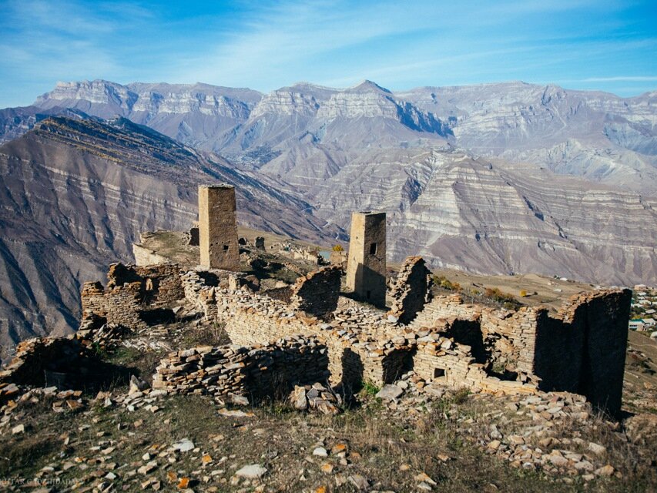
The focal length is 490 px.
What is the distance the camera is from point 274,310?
39.2ft

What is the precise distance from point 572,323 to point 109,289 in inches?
532

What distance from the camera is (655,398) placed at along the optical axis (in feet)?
60.7

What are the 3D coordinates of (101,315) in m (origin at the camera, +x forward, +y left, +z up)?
(14.34, 6.66, -2.03)

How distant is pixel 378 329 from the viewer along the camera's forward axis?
34.2ft

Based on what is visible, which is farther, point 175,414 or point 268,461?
point 175,414

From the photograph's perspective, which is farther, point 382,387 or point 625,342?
point 625,342

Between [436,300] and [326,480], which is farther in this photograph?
[436,300]

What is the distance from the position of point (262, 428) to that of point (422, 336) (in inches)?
153

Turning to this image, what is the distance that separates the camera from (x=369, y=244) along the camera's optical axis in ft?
88.0

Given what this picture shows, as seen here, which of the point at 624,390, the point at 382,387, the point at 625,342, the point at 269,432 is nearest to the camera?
the point at 269,432

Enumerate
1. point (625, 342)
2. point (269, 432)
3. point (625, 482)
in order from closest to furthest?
1. point (625, 482)
2. point (269, 432)
3. point (625, 342)

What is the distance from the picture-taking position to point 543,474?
227 inches

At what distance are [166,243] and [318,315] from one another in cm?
2582

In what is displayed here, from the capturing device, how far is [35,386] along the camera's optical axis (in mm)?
8786

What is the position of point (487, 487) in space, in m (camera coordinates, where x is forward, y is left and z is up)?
(5.59, -1.82, -2.77)

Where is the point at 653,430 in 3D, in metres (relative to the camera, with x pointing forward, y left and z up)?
(6.55, -4.39, -2.49)

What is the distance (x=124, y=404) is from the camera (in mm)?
7780

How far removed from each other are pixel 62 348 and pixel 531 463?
31.6 feet

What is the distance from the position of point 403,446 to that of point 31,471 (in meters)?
4.67

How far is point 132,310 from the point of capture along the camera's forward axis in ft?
47.3

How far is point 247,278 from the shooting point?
23.6 metres

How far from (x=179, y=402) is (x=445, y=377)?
4744 mm
